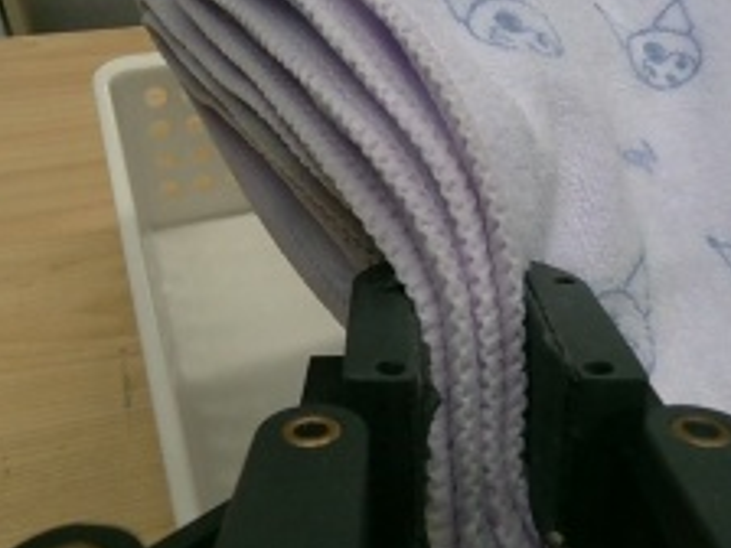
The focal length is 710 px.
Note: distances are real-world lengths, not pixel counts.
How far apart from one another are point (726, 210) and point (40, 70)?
40.4cm

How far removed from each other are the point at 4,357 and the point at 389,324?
9.52 inches

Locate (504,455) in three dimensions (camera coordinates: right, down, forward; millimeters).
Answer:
(18, 23, 89)

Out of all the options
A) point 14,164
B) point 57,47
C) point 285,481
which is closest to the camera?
point 285,481

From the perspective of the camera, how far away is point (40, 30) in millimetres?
1534

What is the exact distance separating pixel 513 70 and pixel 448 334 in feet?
0.146

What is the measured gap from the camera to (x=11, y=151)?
1.203 feet

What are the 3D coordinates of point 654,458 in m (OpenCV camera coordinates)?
(0.028, 0.018, 0.067)

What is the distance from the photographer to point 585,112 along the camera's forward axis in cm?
11.9

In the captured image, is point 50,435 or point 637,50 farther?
point 50,435

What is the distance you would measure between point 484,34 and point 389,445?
0.066 meters

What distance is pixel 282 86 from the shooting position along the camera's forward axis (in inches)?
3.71

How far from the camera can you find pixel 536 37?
0.120m

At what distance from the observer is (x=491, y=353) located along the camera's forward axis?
0.089 meters

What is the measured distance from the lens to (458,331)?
0.089 meters

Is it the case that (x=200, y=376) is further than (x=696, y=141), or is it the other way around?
(x=200, y=376)

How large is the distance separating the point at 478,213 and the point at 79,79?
389 millimetres

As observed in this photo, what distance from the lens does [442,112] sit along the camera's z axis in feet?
0.295

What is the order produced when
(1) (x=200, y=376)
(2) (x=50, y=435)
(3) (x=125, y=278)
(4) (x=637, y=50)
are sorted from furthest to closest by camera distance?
(3) (x=125, y=278) > (1) (x=200, y=376) > (2) (x=50, y=435) > (4) (x=637, y=50)

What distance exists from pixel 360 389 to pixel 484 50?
58 mm

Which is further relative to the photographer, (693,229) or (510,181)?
(693,229)

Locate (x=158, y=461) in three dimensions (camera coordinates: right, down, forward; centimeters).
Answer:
(-7.3, 6.6, 25.2)

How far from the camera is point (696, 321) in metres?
0.117
